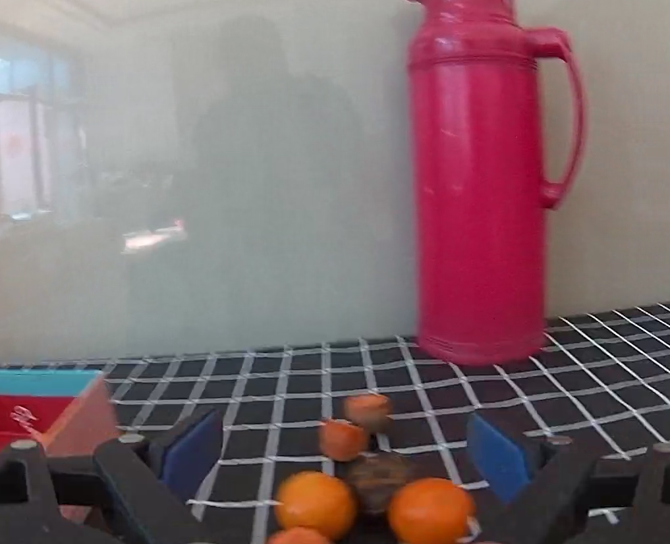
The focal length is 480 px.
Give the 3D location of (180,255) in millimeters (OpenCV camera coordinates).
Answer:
(-170, -19, 524)

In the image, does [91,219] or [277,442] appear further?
[91,219]

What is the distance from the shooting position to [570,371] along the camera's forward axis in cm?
39.3

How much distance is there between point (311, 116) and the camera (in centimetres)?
49.9

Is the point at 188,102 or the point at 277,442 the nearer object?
the point at 277,442

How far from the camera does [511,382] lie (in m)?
0.39

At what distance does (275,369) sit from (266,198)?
0.594 feet

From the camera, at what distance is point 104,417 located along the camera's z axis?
0.31 meters

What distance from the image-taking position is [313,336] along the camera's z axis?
54.4 cm

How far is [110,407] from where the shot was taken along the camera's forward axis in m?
0.32

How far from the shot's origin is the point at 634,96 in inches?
19.51

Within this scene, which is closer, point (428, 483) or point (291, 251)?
point (428, 483)

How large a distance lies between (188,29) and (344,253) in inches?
12.01

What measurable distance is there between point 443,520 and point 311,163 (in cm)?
39.0

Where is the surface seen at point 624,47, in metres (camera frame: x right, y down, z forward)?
(0.352, -0.284, 0.482)

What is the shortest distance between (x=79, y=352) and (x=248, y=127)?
0.34 meters

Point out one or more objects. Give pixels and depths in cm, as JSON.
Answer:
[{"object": "checked tablecloth", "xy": [655, 379], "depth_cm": 35.1}, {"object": "red thermos", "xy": [480, 182], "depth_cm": 40.4}, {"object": "dark brown fruit", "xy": [378, 478], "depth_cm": 24.5}]

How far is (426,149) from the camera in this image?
16.79 inches
